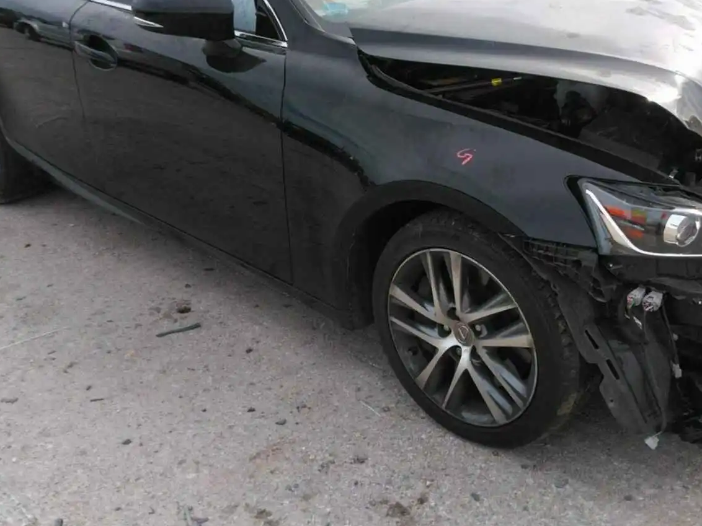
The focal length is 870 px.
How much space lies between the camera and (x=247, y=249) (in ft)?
10.7

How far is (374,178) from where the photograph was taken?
263cm

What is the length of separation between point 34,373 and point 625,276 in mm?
2216

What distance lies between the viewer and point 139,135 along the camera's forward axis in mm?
3566

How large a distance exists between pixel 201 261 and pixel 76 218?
96 centimetres

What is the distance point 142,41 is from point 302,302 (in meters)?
1.20

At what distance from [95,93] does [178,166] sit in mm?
603

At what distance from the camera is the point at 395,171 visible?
2.56 m

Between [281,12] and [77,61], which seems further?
[77,61]

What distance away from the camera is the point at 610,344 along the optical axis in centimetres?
229

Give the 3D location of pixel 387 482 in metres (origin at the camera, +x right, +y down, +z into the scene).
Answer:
(0.11, 0.65, 2.65)

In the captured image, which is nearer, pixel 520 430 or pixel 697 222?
pixel 697 222

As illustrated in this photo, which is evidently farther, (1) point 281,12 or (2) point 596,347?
(1) point 281,12

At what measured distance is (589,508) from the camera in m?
2.47

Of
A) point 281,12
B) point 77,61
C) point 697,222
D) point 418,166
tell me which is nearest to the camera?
point 697,222

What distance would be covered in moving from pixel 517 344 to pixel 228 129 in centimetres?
132

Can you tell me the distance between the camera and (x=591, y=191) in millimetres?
2209

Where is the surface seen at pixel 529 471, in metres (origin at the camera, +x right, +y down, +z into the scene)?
(0.54, 0.63, 2.63)

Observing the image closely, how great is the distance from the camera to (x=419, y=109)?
2.54 meters

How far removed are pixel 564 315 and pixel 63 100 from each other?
8.55 ft

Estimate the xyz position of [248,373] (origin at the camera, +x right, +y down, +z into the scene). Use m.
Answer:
(-0.36, 0.40, 3.24)

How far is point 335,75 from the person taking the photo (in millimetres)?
2766

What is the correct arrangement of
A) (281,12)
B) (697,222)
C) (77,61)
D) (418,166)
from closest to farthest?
(697,222)
(418,166)
(281,12)
(77,61)
